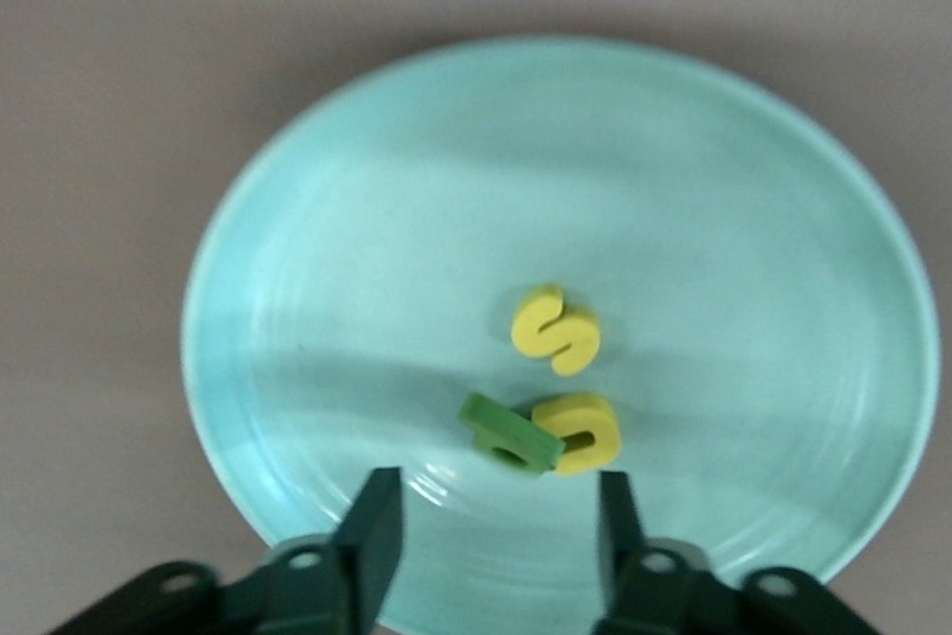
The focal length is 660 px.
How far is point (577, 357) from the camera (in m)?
0.18
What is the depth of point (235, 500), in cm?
19.0
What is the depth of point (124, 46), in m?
0.17
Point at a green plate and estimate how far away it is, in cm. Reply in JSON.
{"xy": [341, 231], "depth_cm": 17.2}
